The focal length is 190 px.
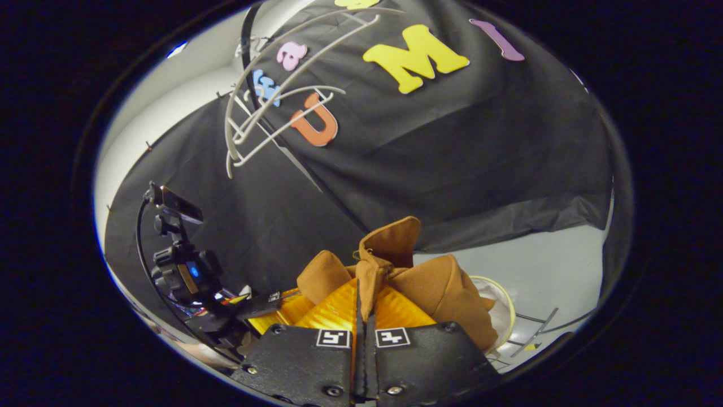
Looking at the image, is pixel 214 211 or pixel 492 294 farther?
pixel 214 211

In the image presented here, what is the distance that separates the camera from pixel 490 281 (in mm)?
334

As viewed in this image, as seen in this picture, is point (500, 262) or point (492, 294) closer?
point (492, 294)

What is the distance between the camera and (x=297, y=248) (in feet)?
3.536

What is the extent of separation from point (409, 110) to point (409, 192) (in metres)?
0.467

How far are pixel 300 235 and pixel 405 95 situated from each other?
1.014 m

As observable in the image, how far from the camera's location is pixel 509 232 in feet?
2.460

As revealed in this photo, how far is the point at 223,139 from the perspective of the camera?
0.837m

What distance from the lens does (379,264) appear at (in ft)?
0.419

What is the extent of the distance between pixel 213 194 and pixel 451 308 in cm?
130.2

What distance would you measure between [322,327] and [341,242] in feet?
3.593

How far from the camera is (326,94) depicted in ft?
2.228

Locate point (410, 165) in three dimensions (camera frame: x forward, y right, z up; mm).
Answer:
(801, 218, 221)

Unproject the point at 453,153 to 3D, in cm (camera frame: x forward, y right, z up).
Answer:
(66.7, 38.1, 25.7)

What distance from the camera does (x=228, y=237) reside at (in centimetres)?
95.1

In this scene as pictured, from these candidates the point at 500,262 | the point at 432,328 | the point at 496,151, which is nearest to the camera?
the point at 432,328

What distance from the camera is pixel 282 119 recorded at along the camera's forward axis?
2.670 ft

